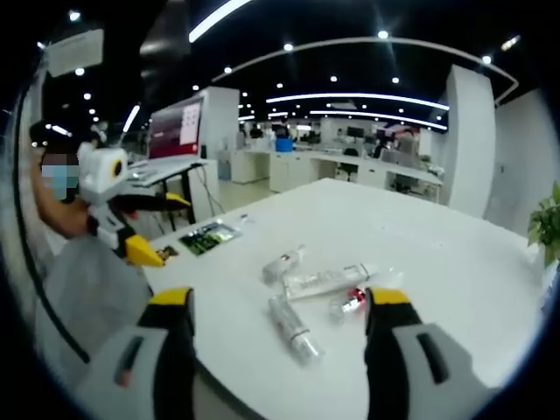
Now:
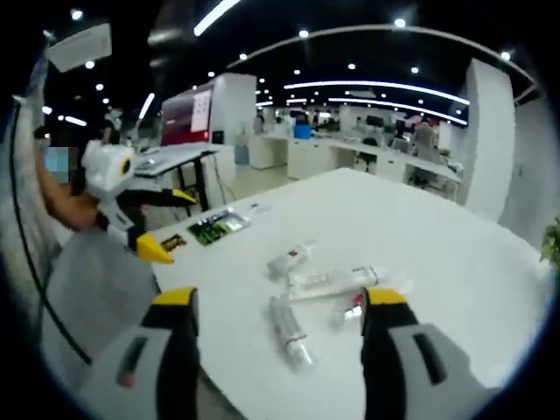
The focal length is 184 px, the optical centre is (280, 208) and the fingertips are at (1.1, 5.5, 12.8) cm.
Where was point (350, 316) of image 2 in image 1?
[348, 309]
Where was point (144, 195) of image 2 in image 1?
[138, 199]
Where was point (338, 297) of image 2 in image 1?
[333, 294]
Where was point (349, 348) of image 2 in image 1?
[351, 341]
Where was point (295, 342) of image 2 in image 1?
[299, 336]
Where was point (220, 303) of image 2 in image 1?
[219, 307]
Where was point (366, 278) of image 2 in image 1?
[357, 275]
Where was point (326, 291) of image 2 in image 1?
[322, 289]
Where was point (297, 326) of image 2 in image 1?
[299, 322]
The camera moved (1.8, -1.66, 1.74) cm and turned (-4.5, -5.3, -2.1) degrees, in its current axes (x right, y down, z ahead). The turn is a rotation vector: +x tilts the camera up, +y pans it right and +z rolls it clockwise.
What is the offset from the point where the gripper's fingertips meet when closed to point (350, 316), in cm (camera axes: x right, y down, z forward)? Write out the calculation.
Same point in image 1: (348, 309)
Lens distortion: too large to triangulate
Depth by eye: about 22.2 cm
Right of the camera: about 10.3 cm
Down from the camera: about 15.8 cm
Offset = (right, down, depth) - fingertips = (10.3, 15.8, 22.2) - (1.1, 5.5, 12.8) = (9.2, 10.3, 9.4) cm
If I closed now, would that point be between the fingertips? no
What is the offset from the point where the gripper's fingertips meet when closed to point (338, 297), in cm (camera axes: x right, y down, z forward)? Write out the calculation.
Same point in image 1: (333, 294)
Lens distortion: noticeable, but triangulation still works here
Without the rotation = (333, 294) rotated by (4.5, 5.3, 2.1) degrees = (347, 281)
Parallax in y = 281 - 297 = -16 px
Pixels from centre = 281 - 208 = 73 px
Depth = (focal length * move down - pixels from centre * move ahead) / parallax = (184 * (-1.66) - 73 * 1.74) / (-16) = (-305.44 - 127.02) / (-16) = -432.46 / (-16) = 27.0 cm
Right of the camera: about 9.7 cm
Down from the camera: about 14.9 cm
Offset = (right, down, depth) - fingertips = (9.7, 14.9, 27.0) - (1.1, 5.5, 12.8) = (8.6, 9.4, 14.2) cm
If I closed now, would that point be between the fingertips? no
